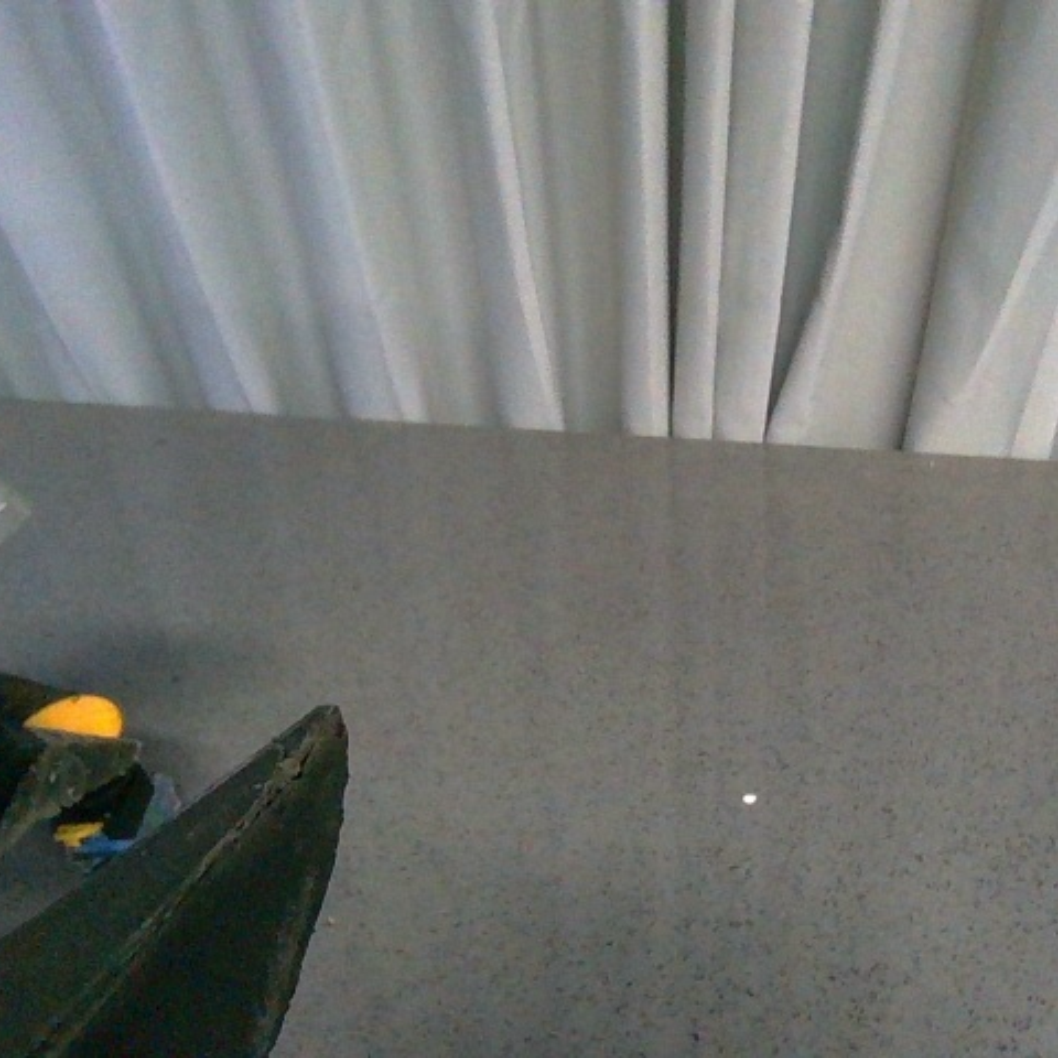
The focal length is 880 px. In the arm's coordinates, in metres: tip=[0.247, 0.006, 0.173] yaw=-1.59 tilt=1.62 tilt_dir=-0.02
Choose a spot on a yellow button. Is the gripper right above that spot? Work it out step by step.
Yellow button: at (78, 715)
Going straight down, the gripper lands: below the picture
Error right in the picture ≈ -0.234 m
Error up in the picture ≈ 0.193 m
Picture right, in the arm's axes = (cos(yaw), sin(yaw)) = (cos(-1.59), sin(-1.59)) = (-0.019, -1.000)
Picture up, in the arm's axes = (-sin(yaw), cos(yaw)) = (1.000, -0.019)
Move = error right × picture right + error up × picture up = -0.234 × (-0.019, -1.000) + 0.193 × (1.000, -0.019) = (0.197, 0.230) m
Goal = tip + move = (0.247, 0.006) + (0.197, 0.230) = (0.444, 0.236) m
Length of the move = √(0.197² + 0.230²) = 0.303 m
Lined up (within 0.02 m)? 0.303 ≥ 0.02, so no
